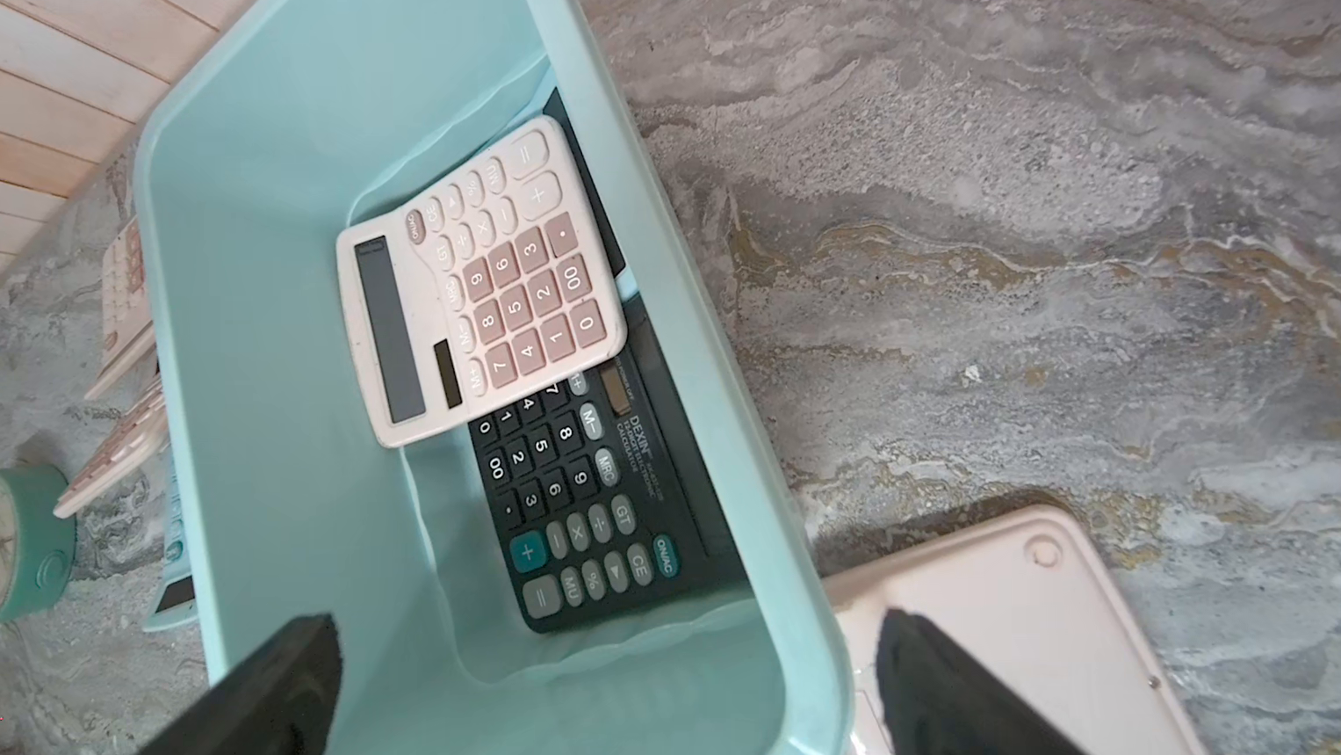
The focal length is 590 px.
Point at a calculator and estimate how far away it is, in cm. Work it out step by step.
Position in the image: (479, 289)
Opposite edges: (429, 187), (518, 397)
Span in pixels = sqrt((518 - 429)^2 + (397 - 187)^2) = 228 px
True span ≈ 11.6 cm
Depth = focal length * true span / span in pixels = 590 * 11.6 / 228 = 30.0 cm
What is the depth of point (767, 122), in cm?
29.0
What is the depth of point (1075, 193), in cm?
23.4
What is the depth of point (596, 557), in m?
0.283
